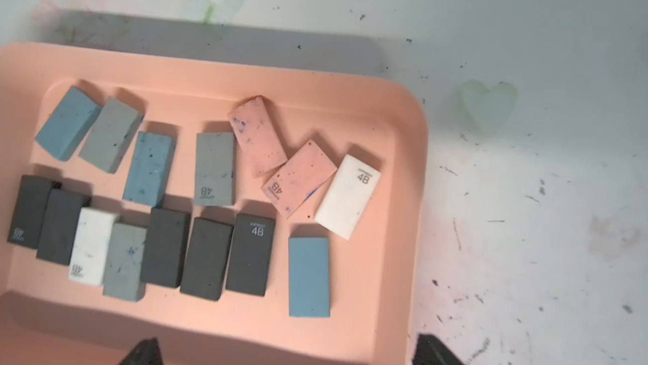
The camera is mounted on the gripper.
Is the breadth of the blue eraser at (309, 276) smaller than 1 centimeter?

No.

Camera distance of the blue eraser at (309, 276)?

21 centimeters.

